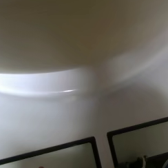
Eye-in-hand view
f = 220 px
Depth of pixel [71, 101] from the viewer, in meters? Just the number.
0.103

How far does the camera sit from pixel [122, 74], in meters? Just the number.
0.104

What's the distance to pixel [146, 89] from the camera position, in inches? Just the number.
4.0

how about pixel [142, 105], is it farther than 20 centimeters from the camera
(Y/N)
N

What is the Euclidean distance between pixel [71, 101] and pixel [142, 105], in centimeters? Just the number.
3.2

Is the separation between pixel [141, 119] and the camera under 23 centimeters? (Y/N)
Y

